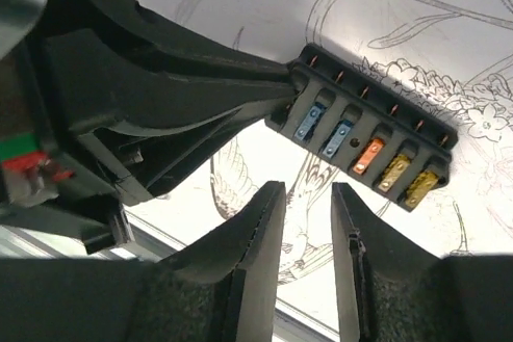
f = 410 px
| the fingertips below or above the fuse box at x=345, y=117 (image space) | below |
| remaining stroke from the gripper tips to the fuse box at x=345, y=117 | 6.2 cm |
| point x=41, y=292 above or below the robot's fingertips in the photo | below |
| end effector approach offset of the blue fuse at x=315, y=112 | 6.4 cm |
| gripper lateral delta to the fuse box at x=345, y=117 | right 2.2 cm |
